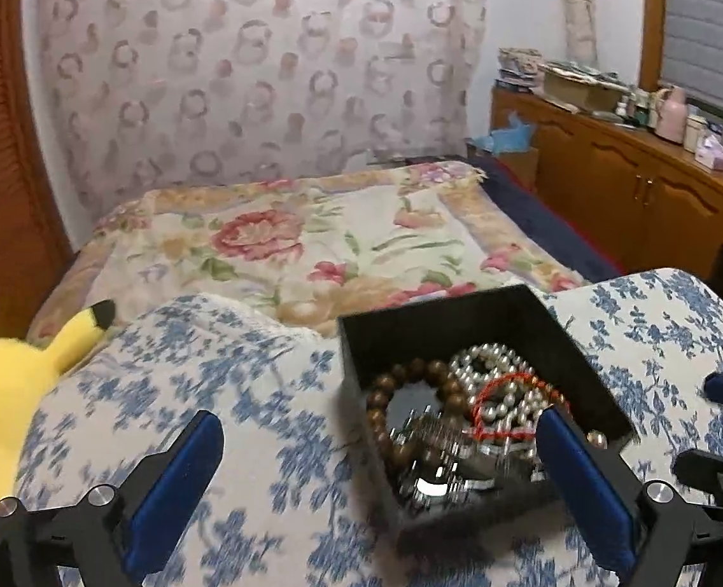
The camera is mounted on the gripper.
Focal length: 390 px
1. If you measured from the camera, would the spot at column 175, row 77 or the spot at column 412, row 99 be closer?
The spot at column 175, row 77
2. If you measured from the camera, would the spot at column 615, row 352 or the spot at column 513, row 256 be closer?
The spot at column 615, row 352
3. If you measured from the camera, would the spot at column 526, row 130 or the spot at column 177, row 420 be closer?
The spot at column 177, row 420
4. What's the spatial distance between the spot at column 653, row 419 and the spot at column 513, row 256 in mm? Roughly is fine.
714mm
